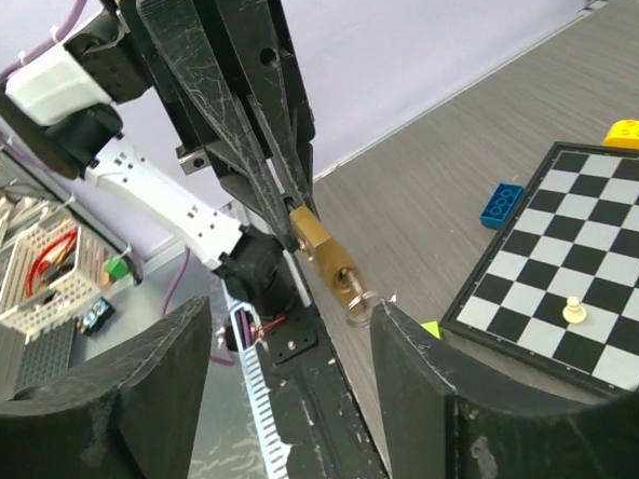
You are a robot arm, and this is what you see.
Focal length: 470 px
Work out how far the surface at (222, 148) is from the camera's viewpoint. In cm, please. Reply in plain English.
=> The surface at (222, 148) appears at a camera distance of 23.0 cm.
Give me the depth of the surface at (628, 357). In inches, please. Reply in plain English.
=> From the lens, the surface at (628, 357) is about 17.4 in away.
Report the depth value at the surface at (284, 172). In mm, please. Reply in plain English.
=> The camera sees the surface at (284, 172) at a depth of 200 mm.
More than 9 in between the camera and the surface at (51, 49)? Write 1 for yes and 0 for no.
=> 1
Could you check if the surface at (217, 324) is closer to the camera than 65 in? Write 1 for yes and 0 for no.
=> 1
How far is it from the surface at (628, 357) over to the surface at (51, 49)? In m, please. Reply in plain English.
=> The vector from the surface at (628, 357) to the surface at (51, 49) has a length of 0.588 m.
